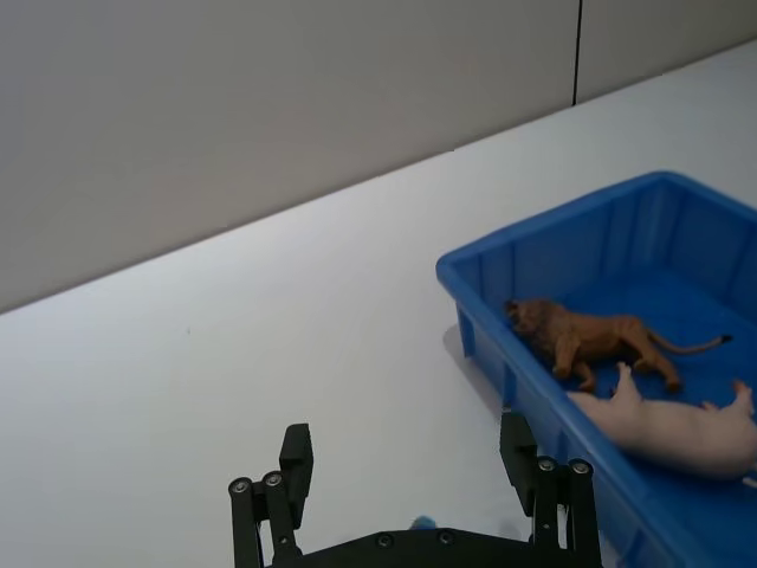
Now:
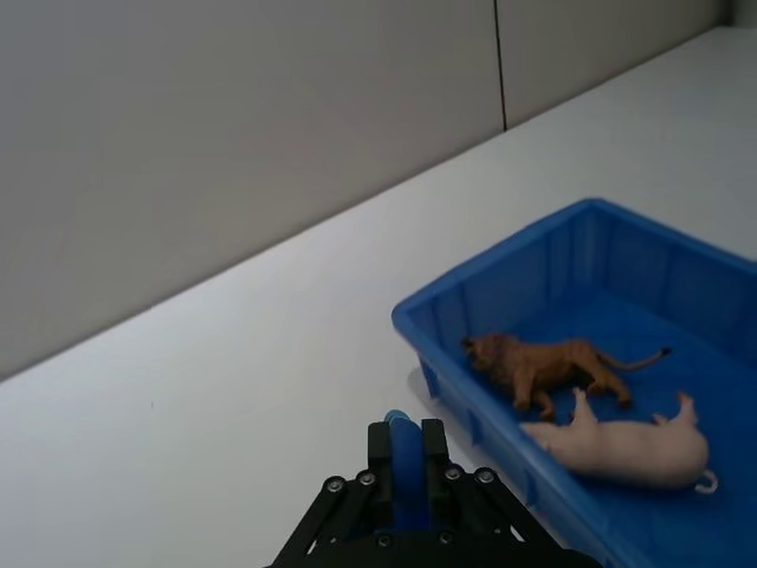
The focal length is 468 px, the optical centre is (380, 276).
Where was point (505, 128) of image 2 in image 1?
[575, 102]
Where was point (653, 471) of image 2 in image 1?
[697, 456]
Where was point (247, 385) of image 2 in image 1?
[283, 324]
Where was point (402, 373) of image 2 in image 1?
[438, 330]
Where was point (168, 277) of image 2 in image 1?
[217, 215]
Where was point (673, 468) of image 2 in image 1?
[721, 455]
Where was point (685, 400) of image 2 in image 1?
[742, 390]
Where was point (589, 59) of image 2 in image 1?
[677, 34]
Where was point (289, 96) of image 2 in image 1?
[354, 42]
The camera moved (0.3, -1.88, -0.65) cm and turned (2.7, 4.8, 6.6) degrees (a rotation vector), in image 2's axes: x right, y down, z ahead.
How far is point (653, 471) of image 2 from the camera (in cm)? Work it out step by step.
Match in image 1: (697, 456)
Lens distortion: small
Corrected for the turn = (697, 456) rotated by (-2.7, -4.8, -6.6) degrees = (666, 437)
Shift in y = 437 - 471 = -34 px
Pixels from centre = 437 - 276 = 161 px
Depth = (focal length * move down - pixels from centre * move ahead) / shift = (468 * (-1.88) - 161 * (-0.65)) / (-34) = (-879.84 - (-104.65)) / (-34) = -775.19 / (-34) = 22.8 cm
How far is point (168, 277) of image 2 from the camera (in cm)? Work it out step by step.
Match in image 1: (217, 215)
Lens distortion: small
Corrected for the turn = (217, 215) rotated by (-2.7, -4.8, -6.6) degrees = (168, 258)
Shift in y = 258 - 277 = -19 px
Pixels from centre = 258 - 276 = -18 px
Depth = (focal length * move down - pixels from centre * move ahead) / shift = (468 * (-1.88) - (-18) * (-0.65)) / (-19) = (-879.84 - 11.7) / (-19) = -891.54 / (-19) = 46.9 cm
